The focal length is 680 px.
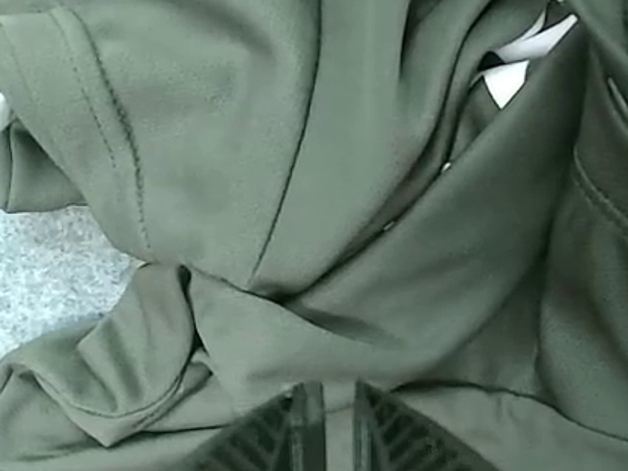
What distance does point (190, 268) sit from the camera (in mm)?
180

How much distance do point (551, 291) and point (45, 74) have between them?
0.14 meters

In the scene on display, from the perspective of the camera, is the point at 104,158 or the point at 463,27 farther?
the point at 104,158

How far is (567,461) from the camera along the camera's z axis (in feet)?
0.57

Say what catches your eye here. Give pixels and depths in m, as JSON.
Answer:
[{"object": "olive shirt", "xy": [338, 181], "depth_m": 0.160}]

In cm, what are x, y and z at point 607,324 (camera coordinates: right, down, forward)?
(7.0, 2.1, 15.7)

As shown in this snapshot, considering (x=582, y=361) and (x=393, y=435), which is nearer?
(x=393, y=435)

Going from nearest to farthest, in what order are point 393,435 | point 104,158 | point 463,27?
1. point 393,435
2. point 463,27
3. point 104,158

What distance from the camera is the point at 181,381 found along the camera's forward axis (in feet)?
0.64

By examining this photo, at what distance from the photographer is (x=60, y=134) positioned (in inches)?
6.91

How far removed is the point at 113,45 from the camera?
6.86 inches

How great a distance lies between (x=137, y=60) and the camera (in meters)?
0.17

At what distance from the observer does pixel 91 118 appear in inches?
6.86

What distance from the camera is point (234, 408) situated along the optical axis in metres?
0.18

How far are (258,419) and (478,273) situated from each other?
79 mm

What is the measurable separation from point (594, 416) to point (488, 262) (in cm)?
4.8

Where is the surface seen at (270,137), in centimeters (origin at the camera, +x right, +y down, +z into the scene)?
(-1.0, -2.3, 16.6)

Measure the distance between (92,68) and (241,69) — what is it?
0.116ft
